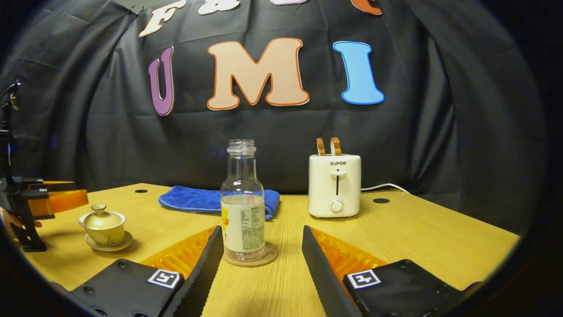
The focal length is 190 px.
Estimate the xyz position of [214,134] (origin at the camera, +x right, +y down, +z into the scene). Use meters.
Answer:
(-0.244, -0.096, 0.652)

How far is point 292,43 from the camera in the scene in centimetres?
57.6

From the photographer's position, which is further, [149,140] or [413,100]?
[149,140]

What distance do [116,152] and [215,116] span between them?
668 mm

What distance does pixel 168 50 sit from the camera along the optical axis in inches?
22.19

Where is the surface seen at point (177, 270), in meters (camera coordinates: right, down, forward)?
(-0.057, 0.073, 0.076)

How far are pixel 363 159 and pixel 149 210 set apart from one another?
69.4 cm

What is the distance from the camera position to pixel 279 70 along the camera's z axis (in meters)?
0.594

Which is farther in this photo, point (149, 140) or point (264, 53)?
point (149, 140)

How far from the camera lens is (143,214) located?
367mm

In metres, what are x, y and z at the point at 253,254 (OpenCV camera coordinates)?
(-0.037, 0.157, 0.236)

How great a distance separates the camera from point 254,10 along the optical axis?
576mm

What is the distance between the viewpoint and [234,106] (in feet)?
2.058

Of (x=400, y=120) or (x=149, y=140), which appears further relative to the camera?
(x=149, y=140)

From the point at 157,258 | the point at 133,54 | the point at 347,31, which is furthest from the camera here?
the point at 133,54

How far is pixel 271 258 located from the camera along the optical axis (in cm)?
24.7

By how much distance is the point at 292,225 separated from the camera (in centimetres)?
39.6

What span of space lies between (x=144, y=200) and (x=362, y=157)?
0.753 metres

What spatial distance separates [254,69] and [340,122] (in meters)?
0.373

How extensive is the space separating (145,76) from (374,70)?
103.4cm

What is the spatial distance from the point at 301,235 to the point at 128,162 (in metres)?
0.896

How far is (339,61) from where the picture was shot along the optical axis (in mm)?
574

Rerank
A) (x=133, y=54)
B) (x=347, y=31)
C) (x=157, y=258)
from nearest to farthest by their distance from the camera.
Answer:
(x=157, y=258), (x=347, y=31), (x=133, y=54)
